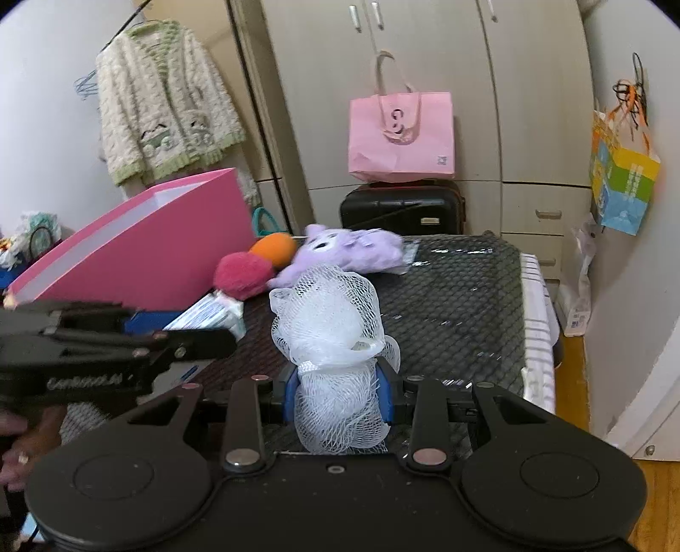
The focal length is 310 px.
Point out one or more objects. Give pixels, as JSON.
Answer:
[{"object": "white mesh bath pouf", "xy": [330, 327]}]

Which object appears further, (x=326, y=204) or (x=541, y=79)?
(x=326, y=204)

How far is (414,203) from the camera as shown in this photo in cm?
81.6

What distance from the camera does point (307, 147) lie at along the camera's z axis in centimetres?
103.8

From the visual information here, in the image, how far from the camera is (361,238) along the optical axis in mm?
276

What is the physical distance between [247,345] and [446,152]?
2.508ft

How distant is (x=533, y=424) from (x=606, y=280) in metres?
1.00

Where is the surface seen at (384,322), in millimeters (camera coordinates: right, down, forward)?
(37, 20, 234)

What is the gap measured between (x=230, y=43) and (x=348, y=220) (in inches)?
36.65

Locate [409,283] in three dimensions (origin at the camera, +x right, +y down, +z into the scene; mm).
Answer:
(63, -11, 264)

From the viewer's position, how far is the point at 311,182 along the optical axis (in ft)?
3.67

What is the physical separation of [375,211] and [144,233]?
707mm

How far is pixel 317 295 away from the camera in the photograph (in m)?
0.14

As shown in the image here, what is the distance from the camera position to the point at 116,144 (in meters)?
0.77

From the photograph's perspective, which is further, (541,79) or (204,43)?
(204,43)

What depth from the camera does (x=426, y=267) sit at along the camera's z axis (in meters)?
0.28

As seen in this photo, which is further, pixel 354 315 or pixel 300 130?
pixel 300 130

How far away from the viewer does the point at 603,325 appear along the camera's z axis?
706 mm
